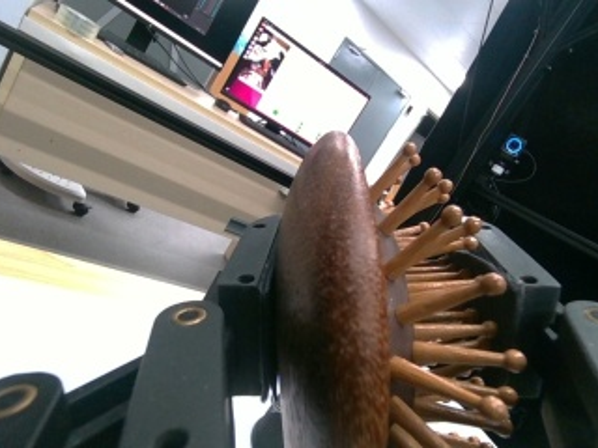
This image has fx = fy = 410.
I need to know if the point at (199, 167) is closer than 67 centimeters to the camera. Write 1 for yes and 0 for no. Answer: 0
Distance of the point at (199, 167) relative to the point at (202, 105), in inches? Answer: 8.4 inches
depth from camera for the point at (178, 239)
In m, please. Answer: 2.176 meters
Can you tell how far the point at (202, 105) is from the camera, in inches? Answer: 55.7 inches
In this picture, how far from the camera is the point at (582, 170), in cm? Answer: 129.8 centimeters
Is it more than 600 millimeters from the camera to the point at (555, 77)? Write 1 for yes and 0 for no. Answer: 1
